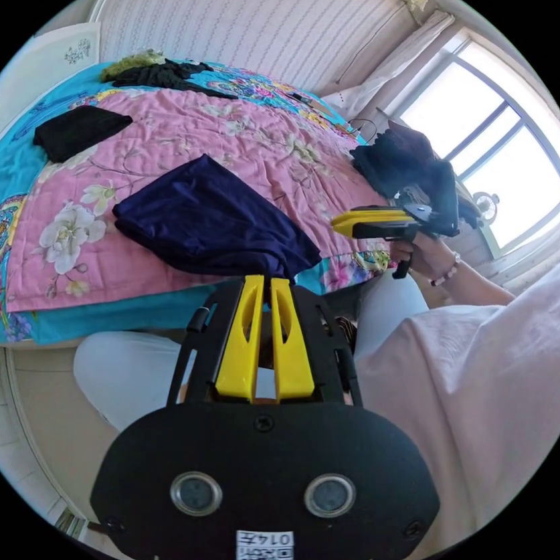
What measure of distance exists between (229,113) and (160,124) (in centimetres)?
27.4

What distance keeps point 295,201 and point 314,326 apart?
0.390 metres

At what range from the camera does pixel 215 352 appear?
0.230 feet

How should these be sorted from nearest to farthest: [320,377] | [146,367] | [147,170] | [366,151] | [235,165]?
1. [320,377]
2. [146,367]
3. [147,170]
4. [235,165]
5. [366,151]

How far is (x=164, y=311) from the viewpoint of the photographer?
0.844 feet

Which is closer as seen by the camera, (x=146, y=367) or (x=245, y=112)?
(x=146, y=367)

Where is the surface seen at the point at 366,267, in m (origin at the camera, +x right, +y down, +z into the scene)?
(0.244, -0.035, 0.502)

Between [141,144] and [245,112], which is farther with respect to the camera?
[245,112]

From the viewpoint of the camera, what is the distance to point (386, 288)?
0.469 metres

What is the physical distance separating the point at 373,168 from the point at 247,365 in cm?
91.4

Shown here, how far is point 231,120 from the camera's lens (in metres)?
0.462

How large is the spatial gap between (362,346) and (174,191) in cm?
45.1

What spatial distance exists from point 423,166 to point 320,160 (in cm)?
47.1

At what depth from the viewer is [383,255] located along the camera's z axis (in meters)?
0.545

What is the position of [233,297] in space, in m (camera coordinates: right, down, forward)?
(-0.025, 0.009, 0.098)

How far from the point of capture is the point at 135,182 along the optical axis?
0.804 ft

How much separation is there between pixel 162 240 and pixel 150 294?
8.0 centimetres

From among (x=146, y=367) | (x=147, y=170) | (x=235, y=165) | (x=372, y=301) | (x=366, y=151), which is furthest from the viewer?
(x=366, y=151)

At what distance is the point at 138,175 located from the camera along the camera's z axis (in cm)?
25.1

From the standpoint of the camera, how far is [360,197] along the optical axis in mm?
608

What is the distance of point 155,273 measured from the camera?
0.237 meters

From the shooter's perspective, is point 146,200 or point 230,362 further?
point 146,200

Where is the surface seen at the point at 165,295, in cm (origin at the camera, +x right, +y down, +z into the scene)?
(-17.0, 2.4, 24.8)
